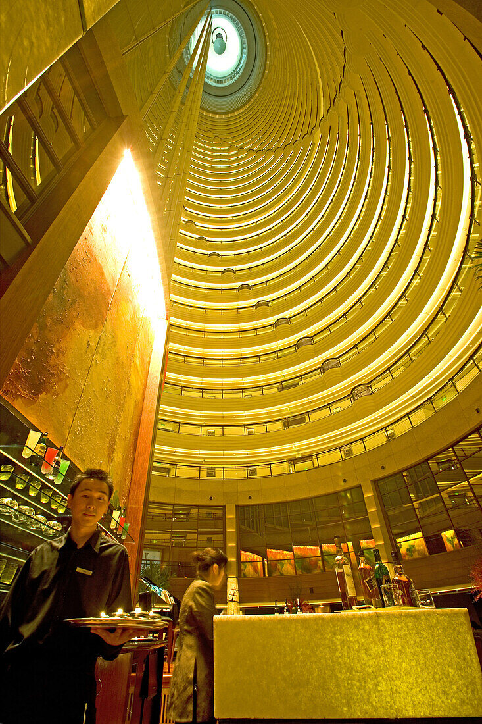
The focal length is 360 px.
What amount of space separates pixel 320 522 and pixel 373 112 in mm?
20803

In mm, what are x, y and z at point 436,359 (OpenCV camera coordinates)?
(8115, -123, 14836)

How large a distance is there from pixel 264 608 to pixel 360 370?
1199 cm

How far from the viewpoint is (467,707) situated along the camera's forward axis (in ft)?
4.95

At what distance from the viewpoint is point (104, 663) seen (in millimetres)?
1872

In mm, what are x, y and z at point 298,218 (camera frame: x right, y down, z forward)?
(4616, -11462, 28578)

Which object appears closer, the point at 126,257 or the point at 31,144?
the point at 31,144

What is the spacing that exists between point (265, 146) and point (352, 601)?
4144 centimetres

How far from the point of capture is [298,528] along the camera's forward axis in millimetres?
17062

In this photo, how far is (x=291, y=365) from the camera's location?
2273cm

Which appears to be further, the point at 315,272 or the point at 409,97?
the point at 315,272

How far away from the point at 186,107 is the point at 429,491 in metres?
15.9

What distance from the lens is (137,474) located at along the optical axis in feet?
16.0

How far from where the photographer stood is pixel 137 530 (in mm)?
4629

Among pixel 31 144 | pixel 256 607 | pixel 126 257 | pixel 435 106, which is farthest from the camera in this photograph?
pixel 256 607

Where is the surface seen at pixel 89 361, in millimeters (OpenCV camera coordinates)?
(-1513, -3, 3568)

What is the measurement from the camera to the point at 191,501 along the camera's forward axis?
17578 mm

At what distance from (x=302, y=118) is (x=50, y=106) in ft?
106

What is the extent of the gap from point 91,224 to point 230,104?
1943 inches

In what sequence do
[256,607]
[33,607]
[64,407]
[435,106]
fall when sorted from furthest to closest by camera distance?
[256,607]
[435,106]
[64,407]
[33,607]

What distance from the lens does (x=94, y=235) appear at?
3.58 metres

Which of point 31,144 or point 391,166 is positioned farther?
point 391,166

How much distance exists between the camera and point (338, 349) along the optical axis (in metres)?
21.1
